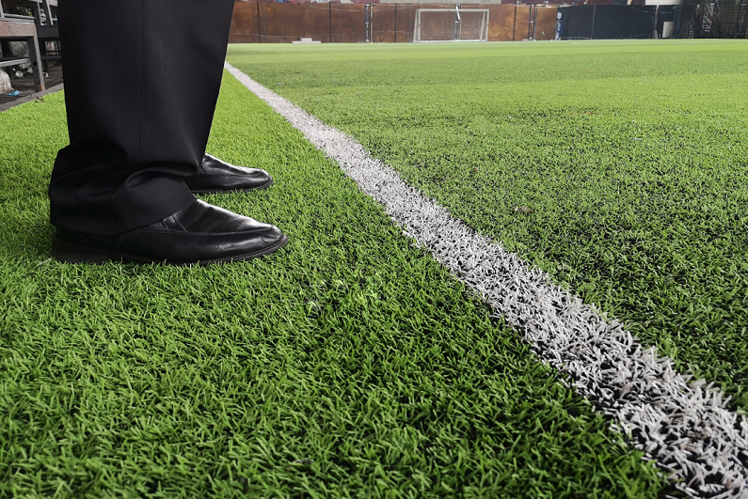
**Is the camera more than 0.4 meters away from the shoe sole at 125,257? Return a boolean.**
True

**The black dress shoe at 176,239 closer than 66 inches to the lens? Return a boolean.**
True

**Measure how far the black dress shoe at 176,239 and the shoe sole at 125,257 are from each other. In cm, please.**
Somewhere around 7.1 centimeters.

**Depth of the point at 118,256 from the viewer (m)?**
It's roughly 0.804 meters from the lens.

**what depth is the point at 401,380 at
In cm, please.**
It's roughly 59.4 centimeters from the lens.

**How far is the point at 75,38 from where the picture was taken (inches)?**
It's 28.6 inches away.

